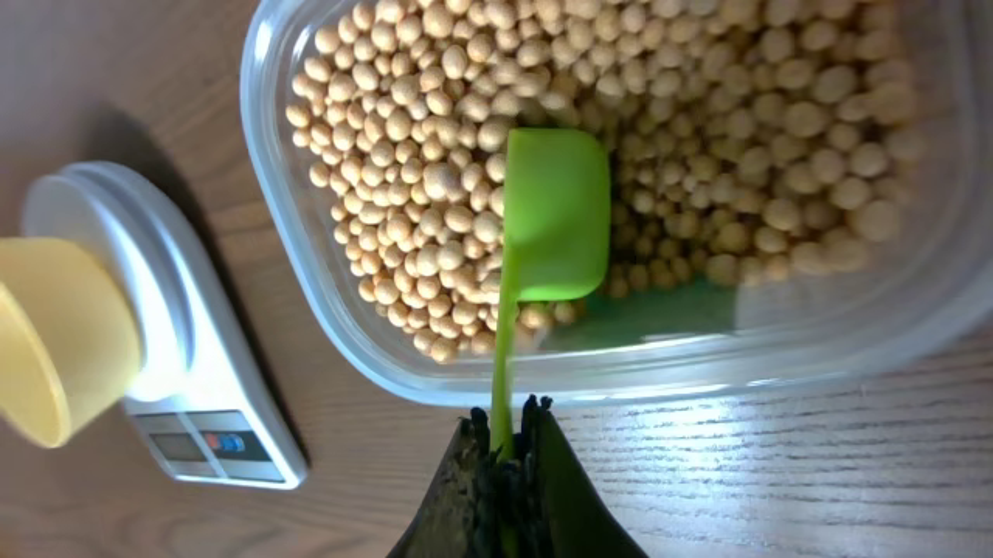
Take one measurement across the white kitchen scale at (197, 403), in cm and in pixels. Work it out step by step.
Physical size ≈ 21.6 cm
Edges: (70, 167), (255, 486)
Apparent size = sqrt((255 - 70)^2 + (486 - 167)^2) = 369 px
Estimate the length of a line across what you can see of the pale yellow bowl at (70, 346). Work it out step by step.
Physical size ≈ 10.2 cm
Edges: (70, 242), (70, 437)
Apparent size = 437 - 242 = 195 px
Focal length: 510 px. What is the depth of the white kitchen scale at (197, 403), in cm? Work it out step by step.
Distance = focal length * physical size / apparent size = 510 * 21.6 / 369 = 29.9 cm
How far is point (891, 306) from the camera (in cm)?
8.5
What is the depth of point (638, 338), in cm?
11.6
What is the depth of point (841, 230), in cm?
10.3
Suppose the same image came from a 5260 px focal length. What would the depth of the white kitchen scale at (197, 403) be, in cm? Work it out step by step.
Distance = focal length * physical size / apparent size = 5260 * 21.6 / 369 = 307.9 cm
